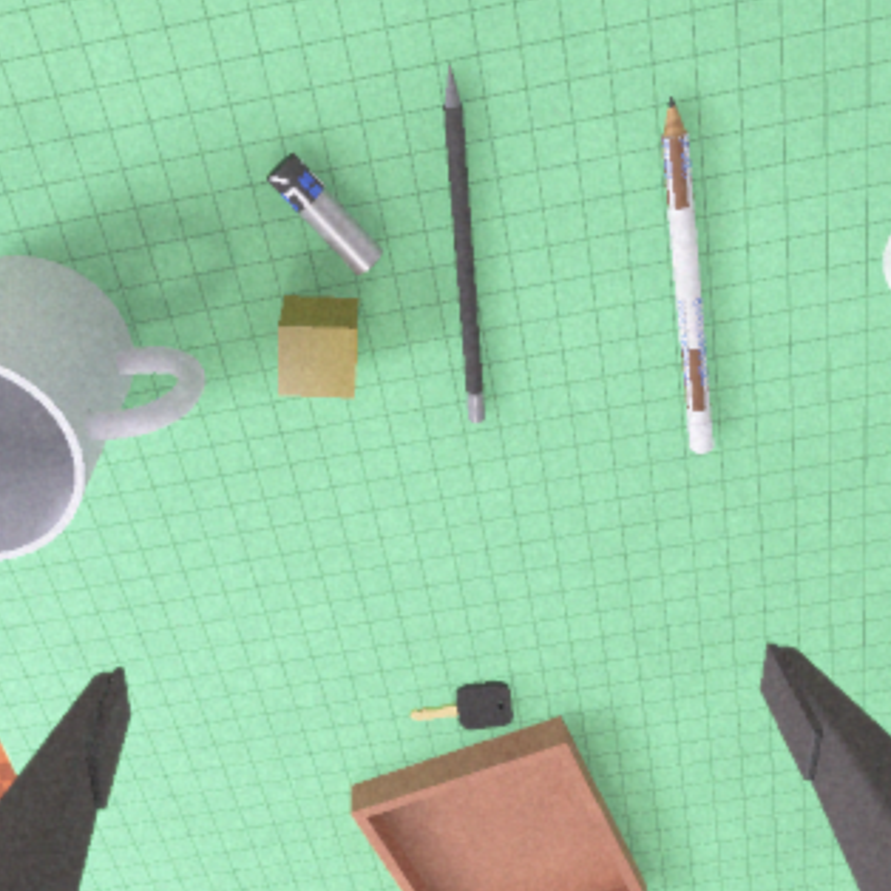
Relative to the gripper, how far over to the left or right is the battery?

0.026 metres left

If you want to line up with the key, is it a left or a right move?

right

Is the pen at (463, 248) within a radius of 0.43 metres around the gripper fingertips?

yes

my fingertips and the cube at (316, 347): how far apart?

0.266 metres

